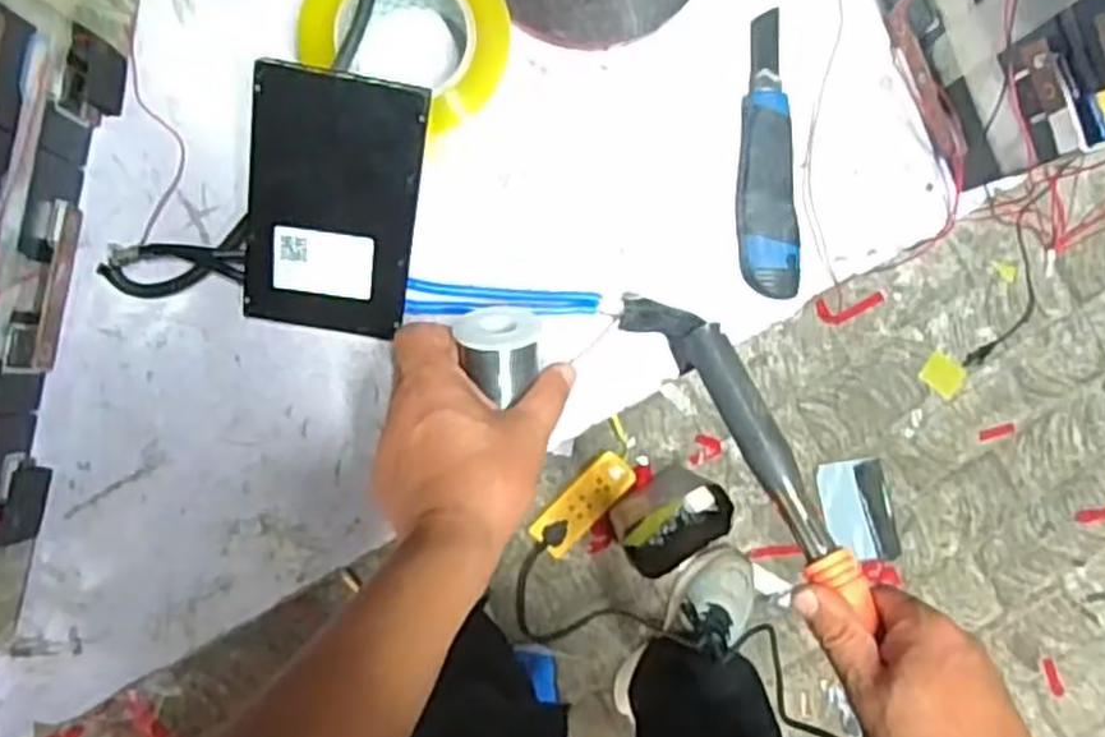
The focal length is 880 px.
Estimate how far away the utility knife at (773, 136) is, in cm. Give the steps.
Edges: (752, 20), (773, 299)
Real span across the line of sight ≈ 19.0 cm
Span in the image = sqrt((773 - 752)^2 + (299 - 20)^2) = 280 px
Depth = focal length * real span / span in the image = 880 * 19.0 / 280 = 59.7 cm
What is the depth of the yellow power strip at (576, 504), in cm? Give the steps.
Edges: (630, 464), (546, 552)
Real span across the line of sight ≈ 18.0 cm
Span in the image = sqrt((630 - 546)^2 + (552 - 464)^2) = 122 px
Depth = focal length * real span / span in the image = 880 * 18.0 / 122 = 129.8 cm
